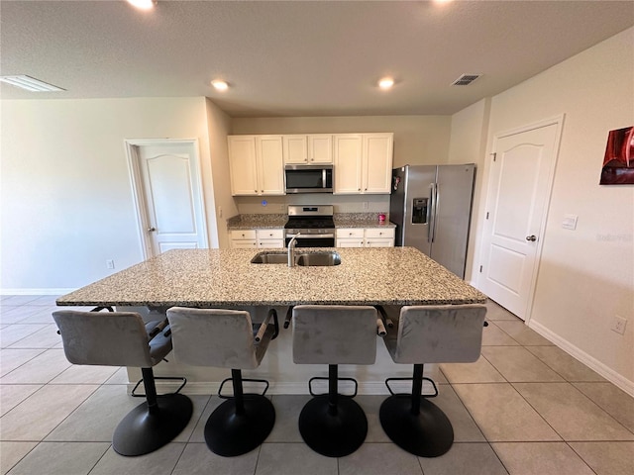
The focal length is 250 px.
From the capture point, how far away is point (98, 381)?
1.98 m

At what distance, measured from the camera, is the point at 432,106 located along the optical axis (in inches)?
138

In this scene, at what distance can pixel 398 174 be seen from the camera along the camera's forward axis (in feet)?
12.2

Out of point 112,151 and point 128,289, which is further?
point 112,151

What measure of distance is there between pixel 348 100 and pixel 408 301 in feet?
9.16

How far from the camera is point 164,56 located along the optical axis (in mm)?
2064

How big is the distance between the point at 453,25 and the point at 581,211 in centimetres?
181

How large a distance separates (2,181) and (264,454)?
4605 mm

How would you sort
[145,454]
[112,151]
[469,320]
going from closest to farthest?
[469,320]
[145,454]
[112,151]

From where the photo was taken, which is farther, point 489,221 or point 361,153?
point 361,153

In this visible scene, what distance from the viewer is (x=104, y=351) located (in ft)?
4.15

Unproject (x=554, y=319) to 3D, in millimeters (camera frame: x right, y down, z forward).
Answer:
(2234, 770, 2381)

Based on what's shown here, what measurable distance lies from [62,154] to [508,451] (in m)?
5.15

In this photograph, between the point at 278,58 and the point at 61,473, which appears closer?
the point at 61,473

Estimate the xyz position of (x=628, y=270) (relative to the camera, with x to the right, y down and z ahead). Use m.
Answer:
(2.23, 0.24, 1.81)

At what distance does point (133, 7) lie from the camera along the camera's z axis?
1505 millimetres

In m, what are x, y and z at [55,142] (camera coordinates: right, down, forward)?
(-3.25, -1.19, 3.15)

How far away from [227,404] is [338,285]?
3.74ft

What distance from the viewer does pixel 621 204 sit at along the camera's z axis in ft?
6.03

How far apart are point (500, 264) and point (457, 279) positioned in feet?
6.55

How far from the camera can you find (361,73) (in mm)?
2406

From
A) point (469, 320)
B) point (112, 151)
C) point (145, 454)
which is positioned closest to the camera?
point (469, 320)

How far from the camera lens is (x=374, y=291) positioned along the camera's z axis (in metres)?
1.40
